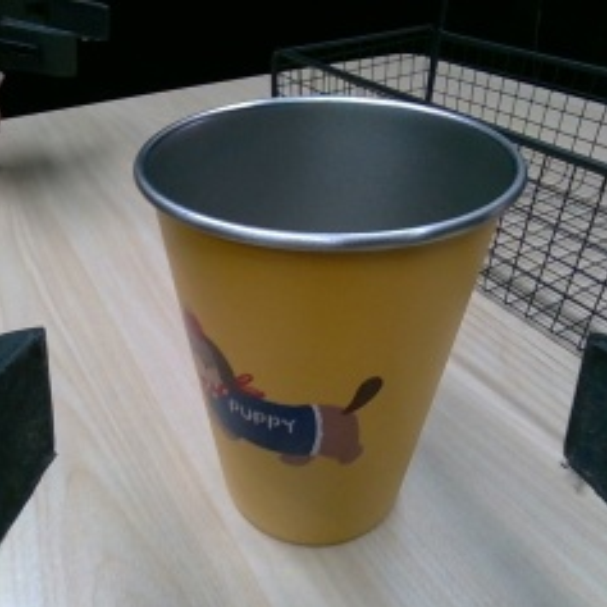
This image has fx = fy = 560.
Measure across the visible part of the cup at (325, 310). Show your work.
Physical span ≈ 6.8 cm
Endpoints: (192, 350), (479, 265)
Span in pixels = √((479 − 192)² + (350 − 265)²) = 299 px
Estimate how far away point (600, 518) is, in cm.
17.3
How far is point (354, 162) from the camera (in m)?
0.164
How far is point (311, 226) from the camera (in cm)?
17.5
